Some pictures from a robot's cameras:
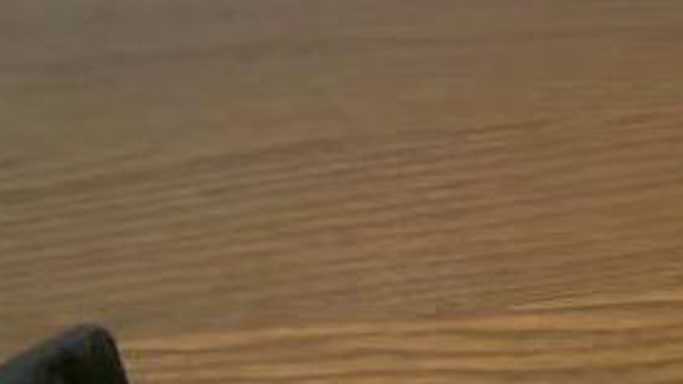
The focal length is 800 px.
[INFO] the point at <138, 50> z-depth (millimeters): 516
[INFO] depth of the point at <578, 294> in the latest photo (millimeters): 315
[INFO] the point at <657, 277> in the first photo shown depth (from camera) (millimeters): 314
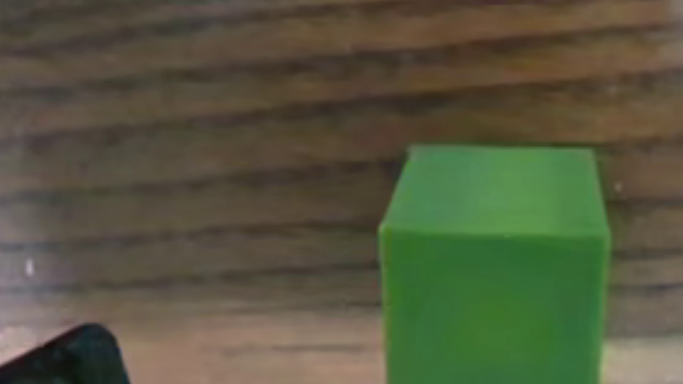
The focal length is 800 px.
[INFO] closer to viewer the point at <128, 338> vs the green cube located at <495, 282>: green cube located at <495, 282>
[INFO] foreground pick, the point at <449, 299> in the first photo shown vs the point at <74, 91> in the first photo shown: point at <449, 299> in the first photo shown
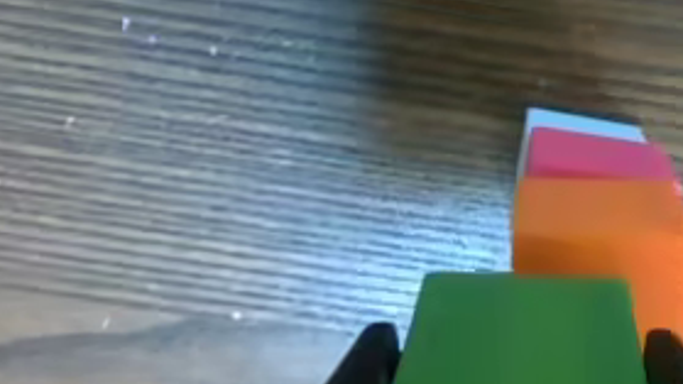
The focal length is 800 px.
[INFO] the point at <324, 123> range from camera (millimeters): 187
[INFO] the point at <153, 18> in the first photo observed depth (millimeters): 544
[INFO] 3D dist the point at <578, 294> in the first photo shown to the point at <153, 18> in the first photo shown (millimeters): 349
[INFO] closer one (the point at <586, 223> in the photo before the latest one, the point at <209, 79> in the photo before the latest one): point at <586, 223> in the photo before the latest one
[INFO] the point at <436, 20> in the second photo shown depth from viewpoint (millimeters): 105
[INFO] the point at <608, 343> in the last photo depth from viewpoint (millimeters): 85
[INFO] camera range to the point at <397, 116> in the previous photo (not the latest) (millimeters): 112
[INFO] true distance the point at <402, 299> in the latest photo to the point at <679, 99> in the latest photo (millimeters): 80
